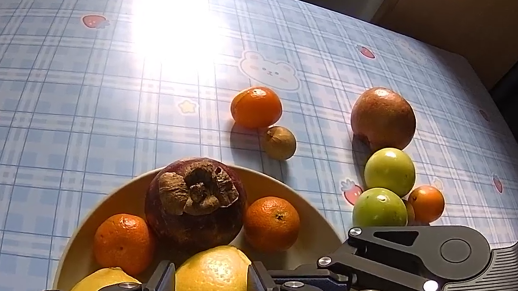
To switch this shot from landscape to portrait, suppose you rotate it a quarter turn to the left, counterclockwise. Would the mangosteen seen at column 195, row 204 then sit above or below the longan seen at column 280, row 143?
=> Below.
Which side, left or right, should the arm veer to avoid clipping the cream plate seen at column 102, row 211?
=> Right.
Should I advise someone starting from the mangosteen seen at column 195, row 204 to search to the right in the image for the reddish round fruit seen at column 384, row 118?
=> Yes.
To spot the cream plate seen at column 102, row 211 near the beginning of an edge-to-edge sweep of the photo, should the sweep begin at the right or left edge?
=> Left.
